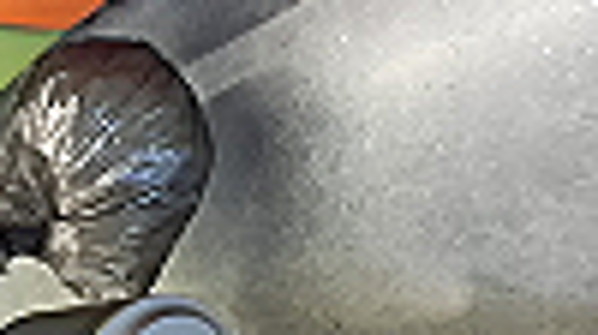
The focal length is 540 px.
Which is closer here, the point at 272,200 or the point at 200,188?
the point at 200,188

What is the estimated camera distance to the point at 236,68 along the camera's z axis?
0.80m

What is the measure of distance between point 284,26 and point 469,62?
0.865ft

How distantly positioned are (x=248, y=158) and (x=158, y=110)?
0.22 m

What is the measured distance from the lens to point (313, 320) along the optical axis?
73.6 cm

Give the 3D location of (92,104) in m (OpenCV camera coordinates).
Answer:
(-0.220, -0.067, 0.583)

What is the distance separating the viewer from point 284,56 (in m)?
0.75

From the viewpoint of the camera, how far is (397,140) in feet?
2.14

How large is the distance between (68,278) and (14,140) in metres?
0.17

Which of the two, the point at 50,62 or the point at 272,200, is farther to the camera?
the point at 272,200

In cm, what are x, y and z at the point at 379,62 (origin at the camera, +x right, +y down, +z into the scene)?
(9.7, -12.6, 66.2)

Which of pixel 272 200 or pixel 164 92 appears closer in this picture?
pixel 164 92

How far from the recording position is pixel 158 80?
1.970 ft

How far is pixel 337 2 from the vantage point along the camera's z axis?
0.69 meters

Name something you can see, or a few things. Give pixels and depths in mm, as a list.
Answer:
- bag (110, 158): 587 mm
- floor (469, 146): 599 mm

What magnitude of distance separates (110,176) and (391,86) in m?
0.34

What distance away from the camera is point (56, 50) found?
62.1 centimetres

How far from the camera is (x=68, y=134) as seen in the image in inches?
23.05
